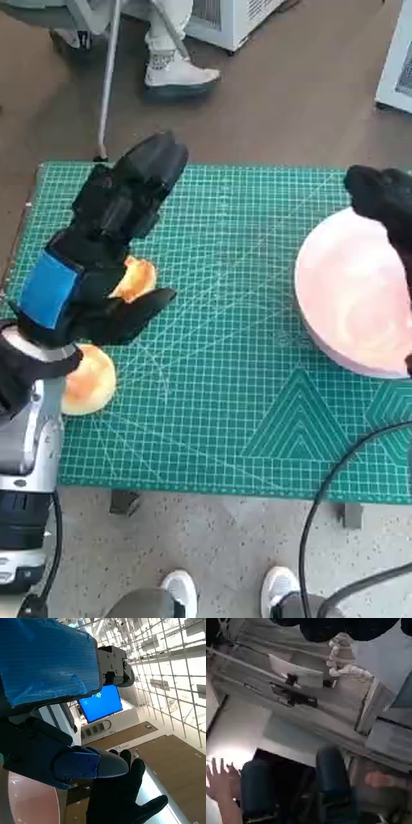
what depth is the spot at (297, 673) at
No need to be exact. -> 3.5 m, roughly.
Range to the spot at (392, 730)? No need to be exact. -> Somewhere near 3.8 m.
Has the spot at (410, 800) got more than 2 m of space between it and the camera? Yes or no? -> Yes.
